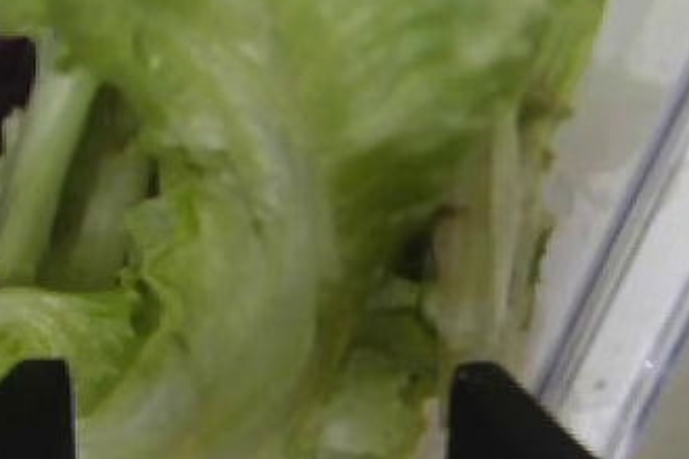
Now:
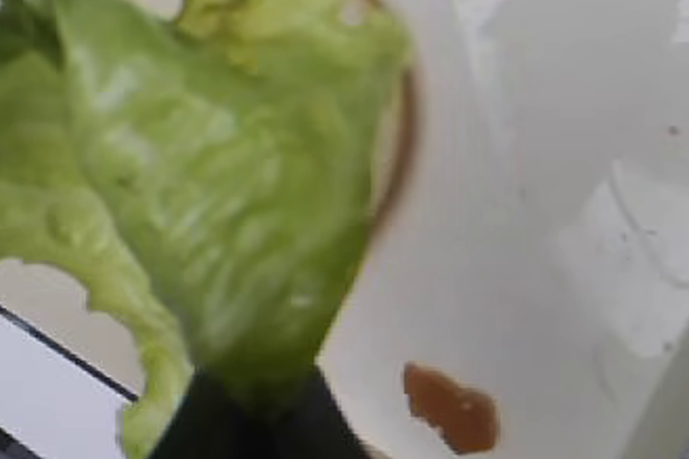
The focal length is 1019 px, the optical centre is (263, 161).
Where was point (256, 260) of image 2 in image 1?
moved
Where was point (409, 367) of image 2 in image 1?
out of view
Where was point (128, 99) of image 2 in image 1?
moved
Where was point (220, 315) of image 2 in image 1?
moved
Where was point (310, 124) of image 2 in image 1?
moved
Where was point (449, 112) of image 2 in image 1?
out of view
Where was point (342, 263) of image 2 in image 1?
moved
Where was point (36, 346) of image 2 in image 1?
out of view
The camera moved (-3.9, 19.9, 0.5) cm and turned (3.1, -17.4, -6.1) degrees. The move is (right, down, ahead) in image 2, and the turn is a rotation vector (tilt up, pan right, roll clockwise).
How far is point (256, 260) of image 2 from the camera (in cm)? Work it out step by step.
In image 1: it moved, so can't triangulate
Depth by eye ≈ 10.7 cm
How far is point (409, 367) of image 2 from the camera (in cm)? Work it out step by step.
In image 1: out of view, so can't triangulate
Depth by eye ≈ 24.8 cm
